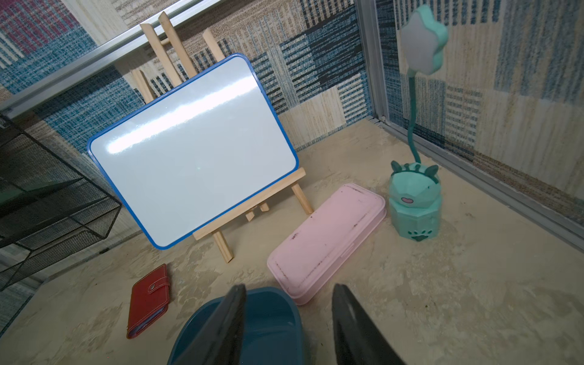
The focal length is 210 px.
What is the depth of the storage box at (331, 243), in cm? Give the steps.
Actual size ≈ 8.8 cm
Endpoints: (307, 218), (346, 258)
Apparent size = √((346 − 307)² + (258 − 218)²) = 56 px
Distance from the camera = focal length × actual size ÷ apparent size = 210 × 8.8 ÷ 56 = 33.0 cm
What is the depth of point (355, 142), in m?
0.525
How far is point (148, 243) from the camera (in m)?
0.577
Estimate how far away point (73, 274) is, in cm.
62.8
